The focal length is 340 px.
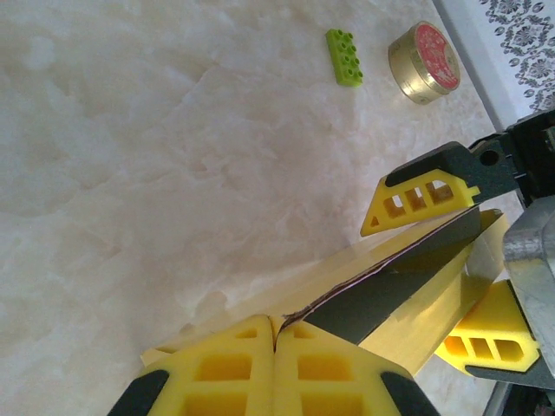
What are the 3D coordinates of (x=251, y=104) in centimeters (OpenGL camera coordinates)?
(-1.8, 9.4, -30.1)

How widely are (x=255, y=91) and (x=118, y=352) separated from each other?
0.761ft

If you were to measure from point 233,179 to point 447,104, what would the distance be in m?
0.397

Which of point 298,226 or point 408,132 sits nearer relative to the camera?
point 298,226

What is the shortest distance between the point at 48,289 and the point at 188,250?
85mm

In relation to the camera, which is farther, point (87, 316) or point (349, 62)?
point (349, 62)

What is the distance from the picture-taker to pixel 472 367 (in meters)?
0.163

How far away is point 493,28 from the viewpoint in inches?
22.94

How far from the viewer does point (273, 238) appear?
281 millimetres

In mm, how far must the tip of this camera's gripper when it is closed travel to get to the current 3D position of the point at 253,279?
170

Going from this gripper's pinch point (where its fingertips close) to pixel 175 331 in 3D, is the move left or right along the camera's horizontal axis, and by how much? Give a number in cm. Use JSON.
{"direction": "left", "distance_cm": 6.4}

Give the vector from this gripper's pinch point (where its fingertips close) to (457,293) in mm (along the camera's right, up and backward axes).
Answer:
(85, -4, -63)

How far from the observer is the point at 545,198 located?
13.6 cm

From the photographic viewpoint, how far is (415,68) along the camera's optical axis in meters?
0.417

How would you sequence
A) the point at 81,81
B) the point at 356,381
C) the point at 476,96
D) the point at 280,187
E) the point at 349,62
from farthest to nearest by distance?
the point at 476,96
the point at 349,62
the point at 280,187
the point at 81,81
the point at 356,381

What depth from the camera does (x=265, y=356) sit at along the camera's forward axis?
0.069m

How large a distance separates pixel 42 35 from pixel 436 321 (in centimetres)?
28.3

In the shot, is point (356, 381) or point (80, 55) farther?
point (80, 55)

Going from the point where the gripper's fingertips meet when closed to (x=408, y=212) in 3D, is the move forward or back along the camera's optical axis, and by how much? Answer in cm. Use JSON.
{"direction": "forward", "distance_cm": 7.1}

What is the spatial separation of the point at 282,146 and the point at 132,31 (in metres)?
0.148

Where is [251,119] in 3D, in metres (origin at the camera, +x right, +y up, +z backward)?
(-0.017, 0.080, -0.297)

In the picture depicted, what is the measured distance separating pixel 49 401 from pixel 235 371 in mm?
168

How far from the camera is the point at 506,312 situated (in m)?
0.157

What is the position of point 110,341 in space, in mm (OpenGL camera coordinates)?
(-96, -77, -201)

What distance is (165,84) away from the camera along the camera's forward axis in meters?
0.260

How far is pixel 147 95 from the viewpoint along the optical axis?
0.250m

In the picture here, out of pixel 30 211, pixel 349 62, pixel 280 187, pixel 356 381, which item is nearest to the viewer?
pixel 356 381
